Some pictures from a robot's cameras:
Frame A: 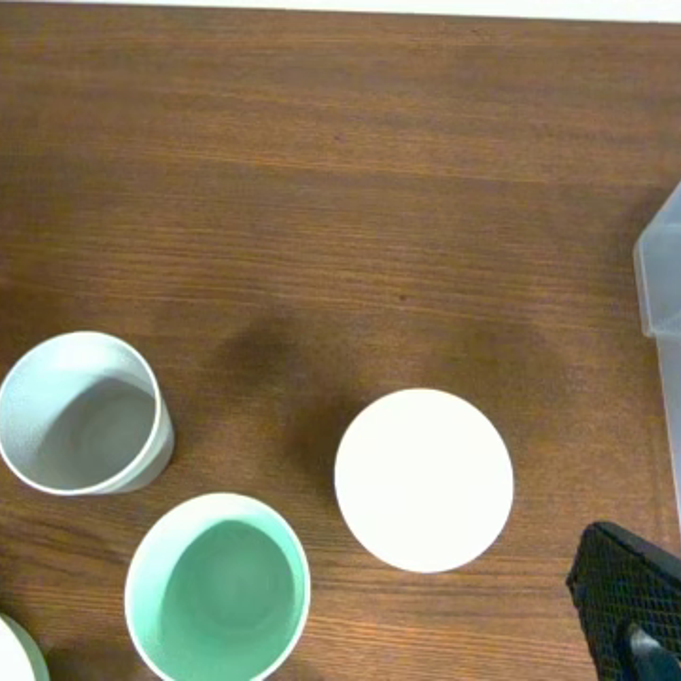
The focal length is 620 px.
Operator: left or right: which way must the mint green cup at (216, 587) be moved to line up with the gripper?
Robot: right
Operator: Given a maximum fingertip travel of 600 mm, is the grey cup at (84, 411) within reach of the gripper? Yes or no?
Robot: Yes.
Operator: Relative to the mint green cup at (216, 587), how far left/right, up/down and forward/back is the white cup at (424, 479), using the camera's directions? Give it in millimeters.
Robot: 97 to the right, 73 up, 65 back
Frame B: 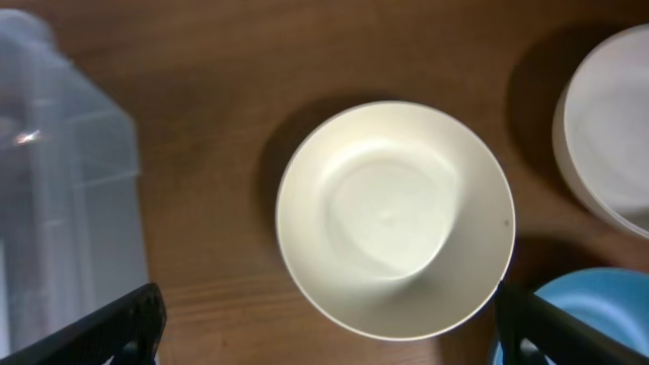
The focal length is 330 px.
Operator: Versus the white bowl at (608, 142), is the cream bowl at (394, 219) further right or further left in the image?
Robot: left
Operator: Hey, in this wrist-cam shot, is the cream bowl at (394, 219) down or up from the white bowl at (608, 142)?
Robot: down
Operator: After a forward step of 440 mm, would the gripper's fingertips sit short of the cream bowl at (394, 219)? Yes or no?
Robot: No.
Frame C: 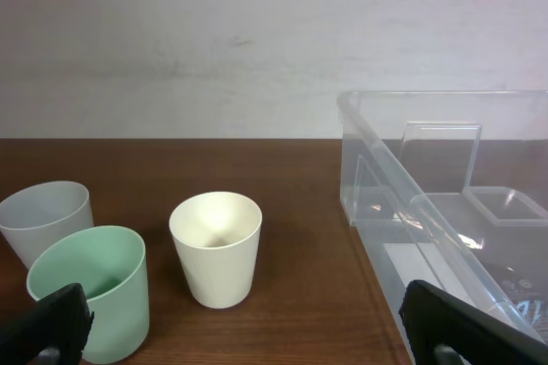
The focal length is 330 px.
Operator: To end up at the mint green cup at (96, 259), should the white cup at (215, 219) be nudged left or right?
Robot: left
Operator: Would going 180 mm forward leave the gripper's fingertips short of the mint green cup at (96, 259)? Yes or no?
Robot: No.
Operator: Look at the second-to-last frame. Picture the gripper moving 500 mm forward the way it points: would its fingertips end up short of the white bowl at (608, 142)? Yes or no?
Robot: No.
